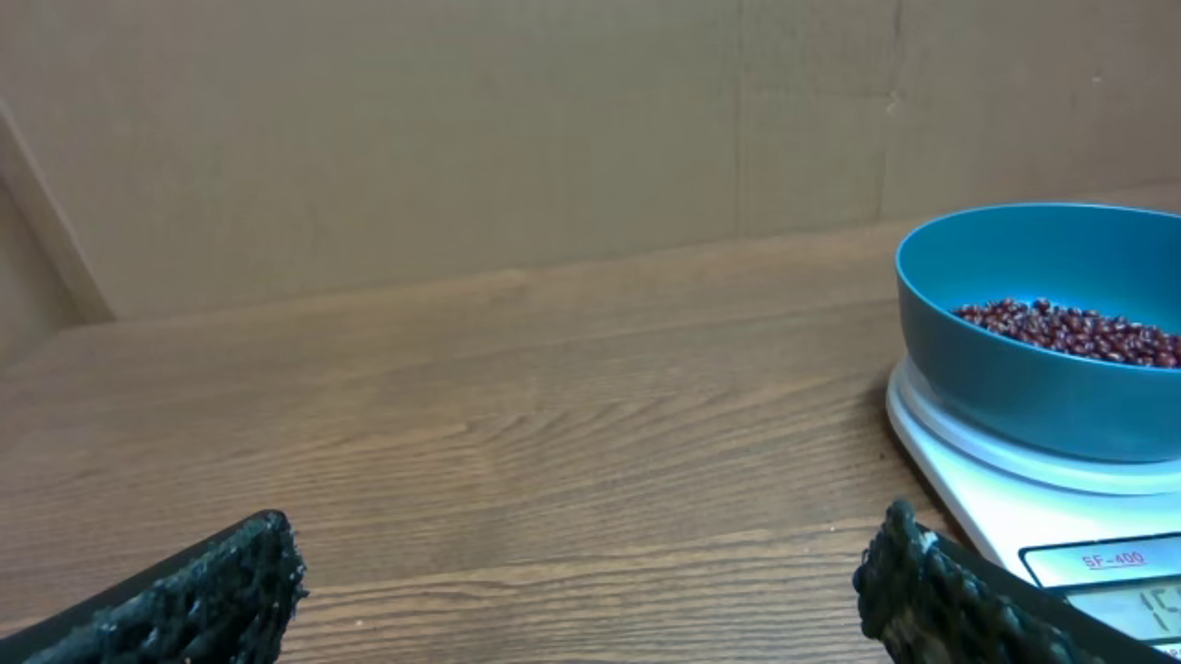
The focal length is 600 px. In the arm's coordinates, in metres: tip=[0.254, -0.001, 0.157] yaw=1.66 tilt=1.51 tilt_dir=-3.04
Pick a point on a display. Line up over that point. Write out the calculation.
Display: pixel (1137, 607)
Where the gripper would land: below the picture
Error right in the picture ≈ 0.192 m
Error up in the picture ≈ 0.080 m
Picture right, in the arm's axes = (cos(yaw), sin(yaw)) = (cos(1.66), sin(1.66)) = (-0.089, 0.996)
Picture up, in the arm's axes = (-sin(yaw), cos(yaw)) = (-0.996, -0.089)
Move = error right · picture right + error up · picture up = 0.192 · (-0.089, 0.996) + 0.080 · (-0.996, -0.089) = (-0.097, 0.184) m
Target = tip + move = (0.254, -0.001) + (-0.097, 0.184) = (0.157, 0.183) m
Distance to move = √((-0.097)² + 0.184²) = 0.208 m
Lined up to begin with (within 0.02 m)? 0.208 ≥ 0.02, so no
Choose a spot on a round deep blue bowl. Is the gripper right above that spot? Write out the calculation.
Round deep blue bowl: pixel (1089, 257)
Where the gripper would land: below the picture
Error right in the picture ≈ 0.273 m
Error up in the picture ≈ 0.251 m
Picture right, in the arm's axes = (cos(yaw), sin(yaw)) = (cos(1.66), sin(1.66)) = (-0.089, 0.996)
Picture up, in the arm's axes = (-sin(yaw), cos(yaw)) = (-0.996, -0.089)
Move = error right · picture right + error up · picture up = 0.273 · (-0.089, 0.996) + 0.251 · (-0.996, -0.089) = (-0.274, 0.250) m
Target = tip + move = (0.254, -0.001) + (-0.274, 0.250) = (-0.020, 0.249) m
Distance to move = √((-0.274)² + 0.250²) = 0.371 m
Lined up (within 0.02 m)? 0.371 ≥ 0.02, so no
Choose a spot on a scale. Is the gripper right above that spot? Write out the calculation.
Scale: pixel (1073, 519)
Where the gripper would land: below the picture
Error right in the picture ≈ 0.192 m
Error up in the picture ≈ 0.118 m
Picture right, in the arm's axes = (cos(yaw), sin(yaw)) = (cos(1.66), sin(1.66)) = (-0.089, 0.996)
Picture up, in the arm's axes = (-sin(yaw), cos(yaw)) = (-0.996, -0.089)
Move = error right · picture right + error up · picture up = 0.192 · (-0.089, 0.996) + 0.118 · (-0.996, -0.089) = (-0.135, 0.181) m
Target = tip + move = (0.254, -0.001) + (-0.135, 0.181) = (0.119, 0.180) m
Distance to move = √((-0.135)² + 0.181²) = 0.226 m
Lined up (within 0.02 m)? 0.226 ≥ 0.02, so no
